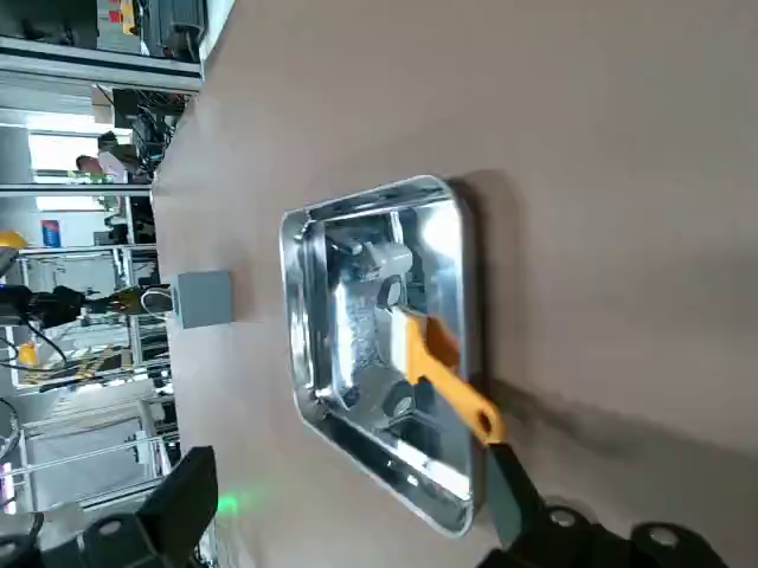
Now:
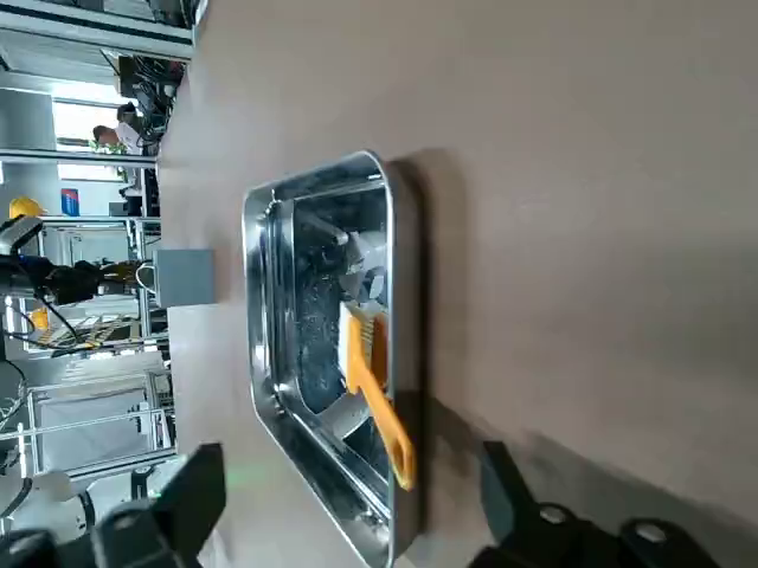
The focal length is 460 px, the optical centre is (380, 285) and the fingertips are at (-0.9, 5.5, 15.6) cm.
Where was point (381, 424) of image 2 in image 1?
[455, 402]
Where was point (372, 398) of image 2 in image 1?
[443, 381]
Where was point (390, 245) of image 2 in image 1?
[457, 251]
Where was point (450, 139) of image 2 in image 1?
[503, 161]
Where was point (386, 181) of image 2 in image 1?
[450, 196]
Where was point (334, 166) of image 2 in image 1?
[388, 188]
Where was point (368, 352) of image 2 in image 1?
[428, 346]
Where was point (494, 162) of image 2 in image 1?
[548, 180]
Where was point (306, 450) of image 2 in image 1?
[355, 443]
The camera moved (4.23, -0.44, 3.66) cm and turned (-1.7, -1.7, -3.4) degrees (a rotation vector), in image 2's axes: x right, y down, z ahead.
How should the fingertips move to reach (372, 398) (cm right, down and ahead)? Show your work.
Same point in image 1: (443, 381)
Lens distortion: small
Without the rotation = (443, 381) rotated by (1.7, 1.7, 3.4) degrees = (451, 371)
Disparity in x = 451 - 372 = 79 px
Pixels from centre = 451 - 380 = 71 px
Depth = (focal length · move right - pixels from centre · move ahead) / disparity = (460 · 4.23 - 71 · 3.66) / 79 = (1945.8 - 259.86) / 79 = 1685.94 / 79 = 21.3 cm
Right of the camera = (x - centre x) · depth / focal length = (372 - 380) · 21.3 / 460 = -0.4 cm
Down from the camera = (y - centre y) · depth / focal length = (398 - 285) · 21.3 / 460 = 5.2 cm
Offset = (right, down, depth) - fingertips = (-0.4, 5.2, 21.3) - (-0.9, 5.5, 15.6) = (0.5, -0.3, 5.7) cm
Is that point where the fingertips would close? no
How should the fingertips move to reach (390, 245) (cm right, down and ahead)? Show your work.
Same point in image 1: (457, 251)
Lens distortion: small
Without the rotation = (457, 251) rotated by (1.7, 1.7, 3.4) degrees = (474, 242)
Disparity in x = 474 - 390 = 84 px
Pixels from centre = 474 - 380 = 94 px
Depth = (focal length · move right - pixels from centre · move ahead) / disparity = (460 · 4.23 - 94 · 3.66) / 84 = (1945.8 - 344.04) / 84 = 1601.76 / 84 = 19.1 cm
Right of the camera = (x - centre x) · depth / focal length = (390 - 380) · 19.1 / 460 = 0.4 cm
Down from the camera = (y - centre y) · depth / focal length = (245 - 285) · 19.1 / 460 = -1.7 cm
Offset = (right, down, depth) - fingertips = (0.4, -1.7, 19.1) - (-0.9, 5.5, 15.6) = (1.3, -7.2, 3.5) cm
Is that point where the fingertips would close? no
